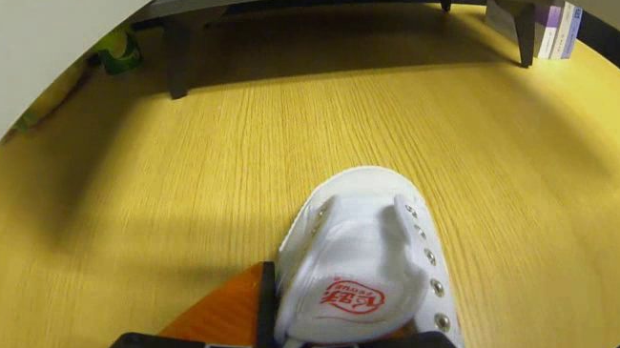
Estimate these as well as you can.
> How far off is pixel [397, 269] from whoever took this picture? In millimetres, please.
About 118 millimetres from the camera.
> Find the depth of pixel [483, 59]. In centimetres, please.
35.3 centimetres, roughly.
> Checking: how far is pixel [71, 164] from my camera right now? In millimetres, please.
I'd say 251 millimetres.
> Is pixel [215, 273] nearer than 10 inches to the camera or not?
yes
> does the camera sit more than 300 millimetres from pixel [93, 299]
no
